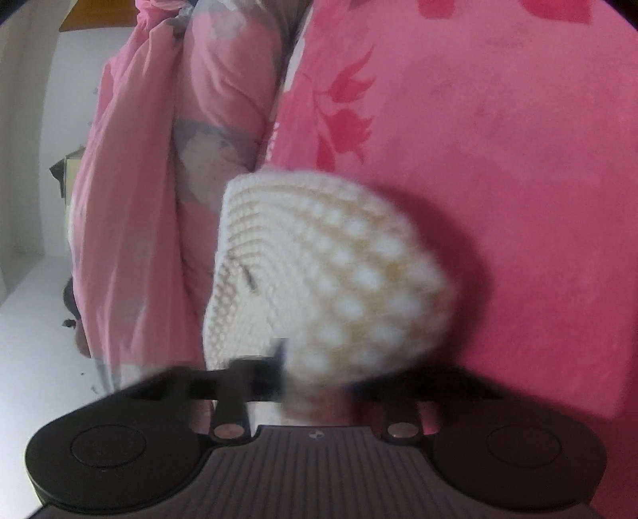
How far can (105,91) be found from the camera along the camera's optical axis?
1.107ft

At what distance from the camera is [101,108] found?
1.086ft

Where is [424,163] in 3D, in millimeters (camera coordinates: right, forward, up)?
(47, 118, 48)

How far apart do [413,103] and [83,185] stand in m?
0.439

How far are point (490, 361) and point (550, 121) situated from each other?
76 mm

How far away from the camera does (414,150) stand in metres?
0.126

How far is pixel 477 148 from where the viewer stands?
0.291ft

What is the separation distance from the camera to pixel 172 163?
1.310ft

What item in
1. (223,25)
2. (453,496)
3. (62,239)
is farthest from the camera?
(62,239)

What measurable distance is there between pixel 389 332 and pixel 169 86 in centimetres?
49.2

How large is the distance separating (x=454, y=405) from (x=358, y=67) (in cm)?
22.2

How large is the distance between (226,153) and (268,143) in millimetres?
67

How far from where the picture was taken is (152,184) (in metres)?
0.379

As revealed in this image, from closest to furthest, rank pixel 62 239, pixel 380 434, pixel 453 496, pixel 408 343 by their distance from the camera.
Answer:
pixel 453 496 → pixel 380 434 → pixel 408 343 → pixel 62 239

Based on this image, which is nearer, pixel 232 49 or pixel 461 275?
pixel 461 275

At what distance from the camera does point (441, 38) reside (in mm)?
101

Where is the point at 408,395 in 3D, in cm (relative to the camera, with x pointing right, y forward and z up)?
(2.4, 7.2, -3.2)

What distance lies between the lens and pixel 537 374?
2.41 inches

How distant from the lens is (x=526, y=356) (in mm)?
66

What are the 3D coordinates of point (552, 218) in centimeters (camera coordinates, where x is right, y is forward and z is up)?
(6.4, 6.1, 1.5)

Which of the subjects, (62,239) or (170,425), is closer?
(170,425)

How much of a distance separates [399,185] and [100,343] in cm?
51.7

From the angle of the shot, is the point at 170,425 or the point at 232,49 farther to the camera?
the point at 232,49
